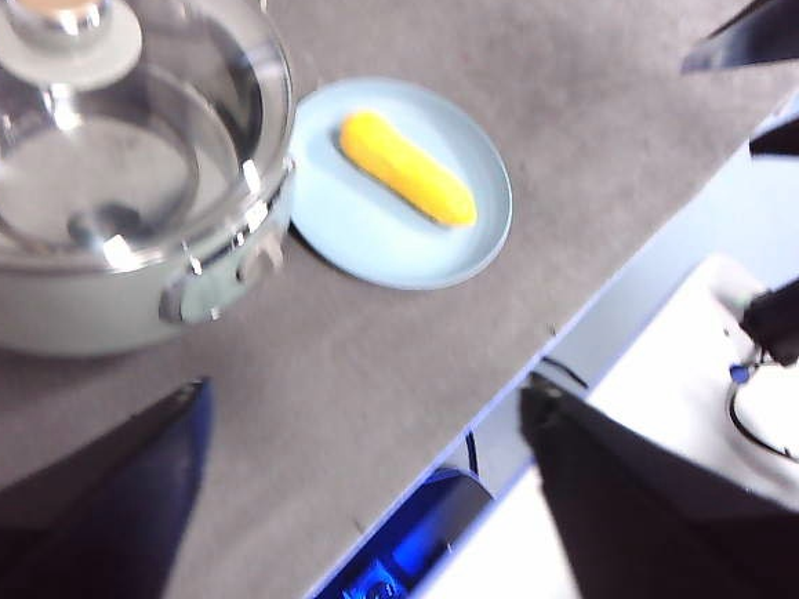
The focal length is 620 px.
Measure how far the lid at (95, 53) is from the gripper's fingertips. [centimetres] about 26.0 centimetres
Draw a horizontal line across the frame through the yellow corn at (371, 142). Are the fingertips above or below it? below
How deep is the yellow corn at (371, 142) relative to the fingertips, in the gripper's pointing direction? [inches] about 15.3 inches
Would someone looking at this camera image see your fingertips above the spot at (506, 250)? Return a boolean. false
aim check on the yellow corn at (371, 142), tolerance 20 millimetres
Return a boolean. true
